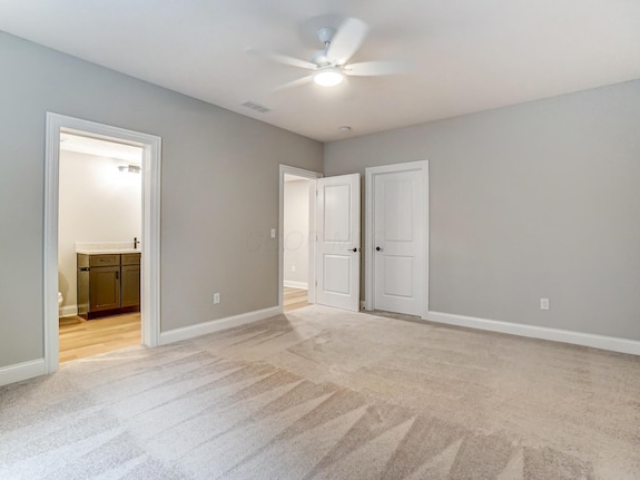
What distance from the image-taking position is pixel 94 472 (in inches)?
64.3

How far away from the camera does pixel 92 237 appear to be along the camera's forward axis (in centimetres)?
519

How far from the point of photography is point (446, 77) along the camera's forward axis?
128 inches

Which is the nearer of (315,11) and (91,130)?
(315,11)

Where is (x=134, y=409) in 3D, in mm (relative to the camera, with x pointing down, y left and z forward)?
(1105, 1215, 2226)

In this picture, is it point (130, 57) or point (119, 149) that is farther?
point (119, 149)

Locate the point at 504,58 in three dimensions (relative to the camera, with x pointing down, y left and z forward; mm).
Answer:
(-1521, -1547, 2902)

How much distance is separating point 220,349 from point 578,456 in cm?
280

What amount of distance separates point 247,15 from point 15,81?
1.88m

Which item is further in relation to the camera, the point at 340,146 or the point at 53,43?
the point at 340,146

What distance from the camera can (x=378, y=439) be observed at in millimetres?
1931

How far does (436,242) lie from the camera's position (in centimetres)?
457

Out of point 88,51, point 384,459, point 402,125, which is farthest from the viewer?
point 402,125

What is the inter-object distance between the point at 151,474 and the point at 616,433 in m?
2.55

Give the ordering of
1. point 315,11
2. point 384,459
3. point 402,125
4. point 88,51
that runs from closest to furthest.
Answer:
point 384,459
point 315,11
point 88,51
point 402,125

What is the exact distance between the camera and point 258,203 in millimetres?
4527

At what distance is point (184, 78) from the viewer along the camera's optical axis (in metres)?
3.27

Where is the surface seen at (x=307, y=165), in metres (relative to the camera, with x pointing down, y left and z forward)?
(-1.16, 0.19, 5.35)

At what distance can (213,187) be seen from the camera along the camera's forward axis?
3.96 meters

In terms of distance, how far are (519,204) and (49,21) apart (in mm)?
4611

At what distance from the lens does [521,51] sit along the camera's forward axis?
9.15 ft

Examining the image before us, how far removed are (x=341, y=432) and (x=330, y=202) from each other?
149 inches

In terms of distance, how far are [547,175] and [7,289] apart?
511 centimetres
